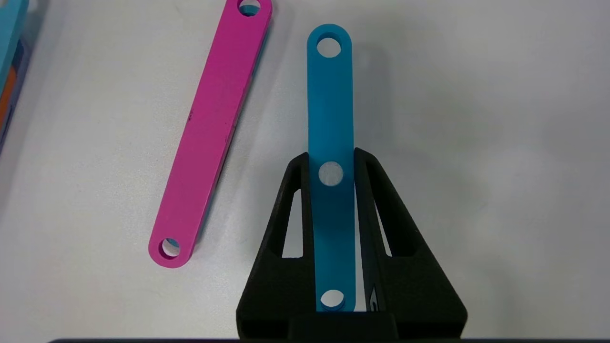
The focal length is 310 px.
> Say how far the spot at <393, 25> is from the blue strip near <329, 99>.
2.0 in.
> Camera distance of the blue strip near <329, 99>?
5.0 in.
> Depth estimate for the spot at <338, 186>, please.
5.1 in.
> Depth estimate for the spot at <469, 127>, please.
5.8 in.
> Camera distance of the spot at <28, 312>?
5.8 in.
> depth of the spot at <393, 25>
5.6 in.
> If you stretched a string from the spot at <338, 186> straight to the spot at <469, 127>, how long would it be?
2.9 in.
